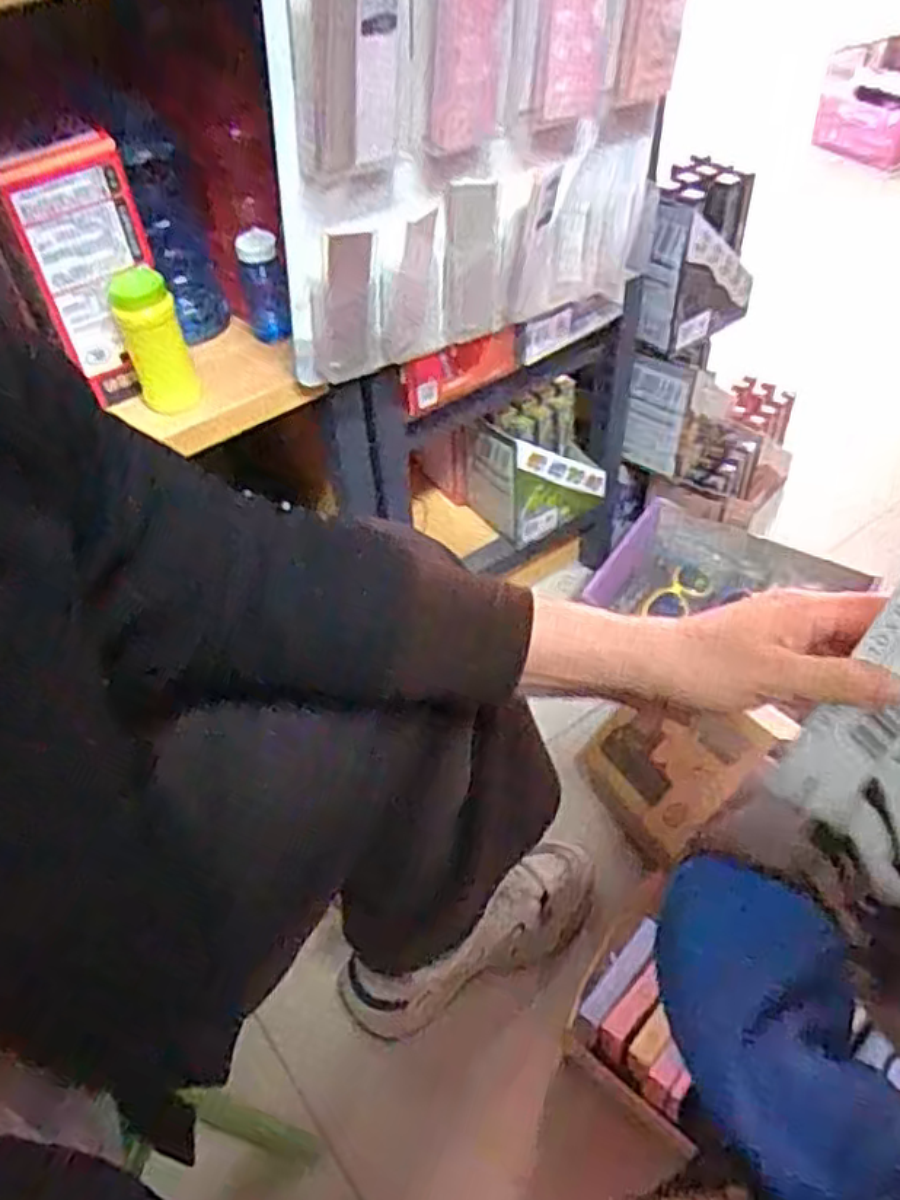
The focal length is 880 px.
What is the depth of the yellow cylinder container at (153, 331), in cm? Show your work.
Endpoints: (128, 267), (178, 414)
Physical size ~ 11.6 cm
Size in the image = sqrt((178 - 128)**2 + (414 - 267)**2) = 155 px
Distance from the camera = focal length * physical size / size in the image = 880 * 11.6 / 155 = 65.9 cm
